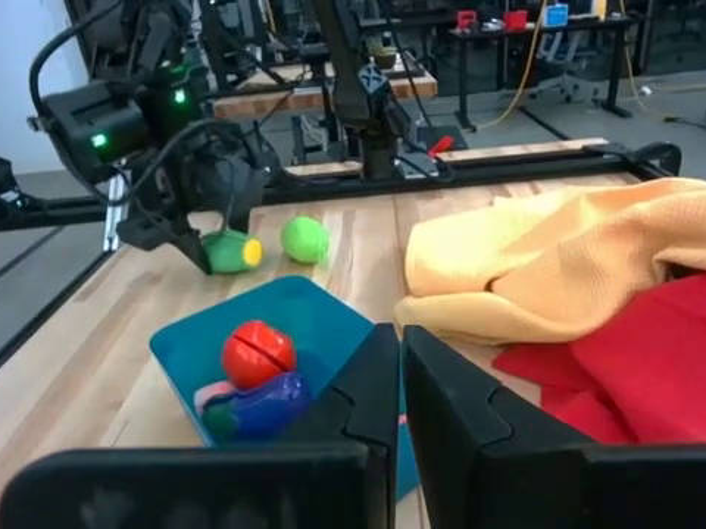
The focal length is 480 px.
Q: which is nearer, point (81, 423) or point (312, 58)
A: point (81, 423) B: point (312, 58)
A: A
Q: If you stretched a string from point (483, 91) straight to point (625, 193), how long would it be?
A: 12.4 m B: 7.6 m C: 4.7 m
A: C
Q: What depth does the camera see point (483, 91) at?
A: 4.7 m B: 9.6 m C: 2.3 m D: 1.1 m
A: A
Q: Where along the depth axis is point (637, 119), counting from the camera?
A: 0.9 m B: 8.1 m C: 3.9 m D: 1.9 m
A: C
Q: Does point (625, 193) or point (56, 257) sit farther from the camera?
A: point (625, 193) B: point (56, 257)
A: B
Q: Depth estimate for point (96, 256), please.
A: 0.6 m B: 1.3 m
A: A
